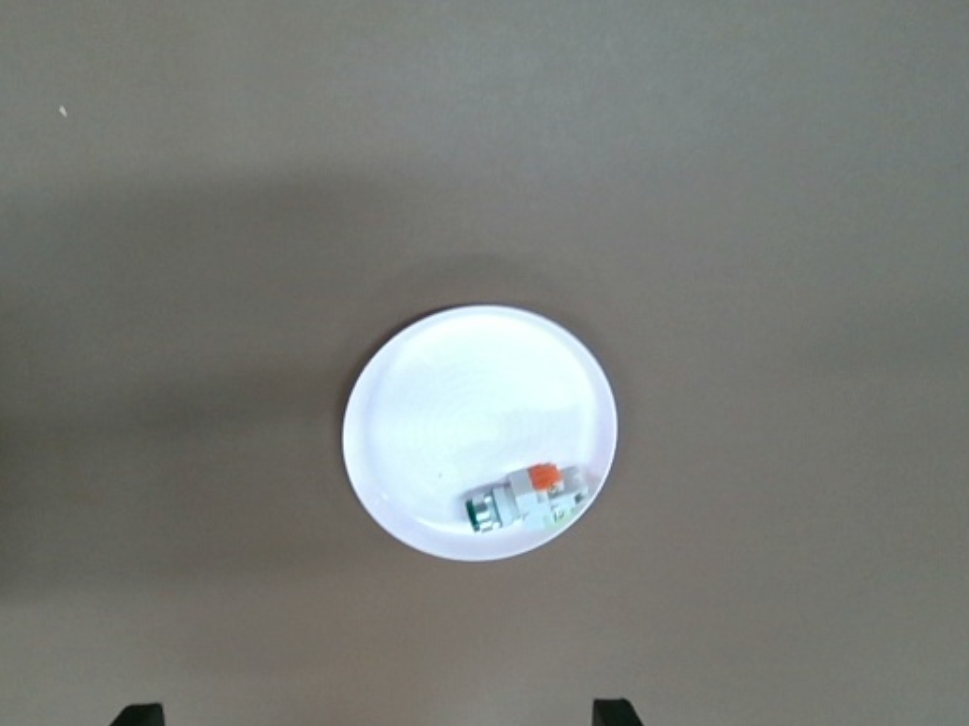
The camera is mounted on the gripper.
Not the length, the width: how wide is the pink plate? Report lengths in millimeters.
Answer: 187
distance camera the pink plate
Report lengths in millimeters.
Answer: 490
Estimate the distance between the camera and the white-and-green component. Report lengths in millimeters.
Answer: 488
